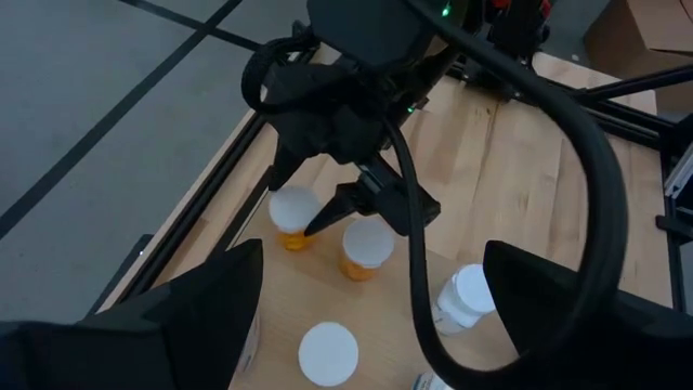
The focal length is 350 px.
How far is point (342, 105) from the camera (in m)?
0.195
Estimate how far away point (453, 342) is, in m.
0.339
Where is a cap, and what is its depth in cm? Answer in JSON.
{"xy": [328, 350], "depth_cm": 26.0}
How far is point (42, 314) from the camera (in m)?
1.180
